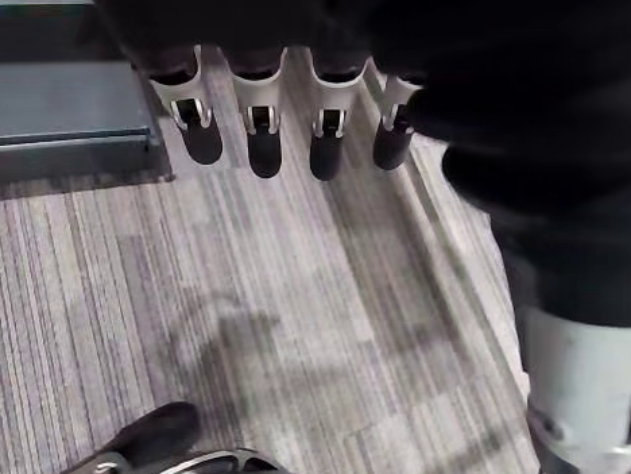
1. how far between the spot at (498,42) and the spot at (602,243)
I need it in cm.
3.4 cm
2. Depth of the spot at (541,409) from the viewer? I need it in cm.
9.1 cm
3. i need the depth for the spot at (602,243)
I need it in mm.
64 mm
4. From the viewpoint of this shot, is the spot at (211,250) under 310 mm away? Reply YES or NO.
NO
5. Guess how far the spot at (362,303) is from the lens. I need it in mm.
687 mm
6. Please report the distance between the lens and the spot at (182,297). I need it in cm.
59.6 cm
